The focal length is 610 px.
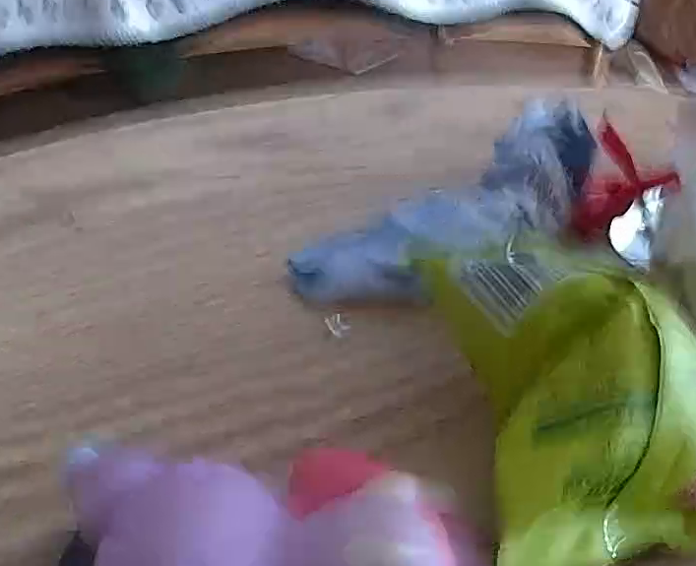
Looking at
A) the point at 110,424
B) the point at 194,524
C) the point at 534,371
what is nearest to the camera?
the point at 194,524

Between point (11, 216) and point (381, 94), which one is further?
point (381, 94)

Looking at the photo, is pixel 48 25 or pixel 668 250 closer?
pixel 668 250

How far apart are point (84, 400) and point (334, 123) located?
16.5 cm

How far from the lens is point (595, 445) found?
10.2 centimetres

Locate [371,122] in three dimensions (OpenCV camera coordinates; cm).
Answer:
(1.2, -7.2, 26.6)

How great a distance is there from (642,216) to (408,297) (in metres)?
0.11

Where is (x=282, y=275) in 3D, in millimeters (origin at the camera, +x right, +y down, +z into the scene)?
(-20, -3, 187)

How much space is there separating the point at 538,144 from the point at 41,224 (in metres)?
0.18

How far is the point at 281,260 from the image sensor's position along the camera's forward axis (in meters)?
0.19

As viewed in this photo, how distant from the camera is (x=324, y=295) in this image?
177 mm

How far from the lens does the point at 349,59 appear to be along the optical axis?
1452mm

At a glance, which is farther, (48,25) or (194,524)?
(48,25)

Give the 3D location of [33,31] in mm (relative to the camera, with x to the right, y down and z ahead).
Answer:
(-372, -330, 639)

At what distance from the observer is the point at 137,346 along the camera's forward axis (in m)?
0.16

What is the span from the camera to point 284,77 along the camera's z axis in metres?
1.35

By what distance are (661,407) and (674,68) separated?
7.351ft

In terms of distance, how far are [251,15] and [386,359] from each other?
28.41 inches

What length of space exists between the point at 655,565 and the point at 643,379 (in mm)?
61

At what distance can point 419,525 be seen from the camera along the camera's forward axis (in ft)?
0.28

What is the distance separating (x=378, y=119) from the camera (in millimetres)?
268

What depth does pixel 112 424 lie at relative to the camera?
141 mm

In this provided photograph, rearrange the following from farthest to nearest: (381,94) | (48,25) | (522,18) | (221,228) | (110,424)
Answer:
1. (522,18)
2. (48,25)
3. (381,94)
4. (221,228)
5. (110,424)
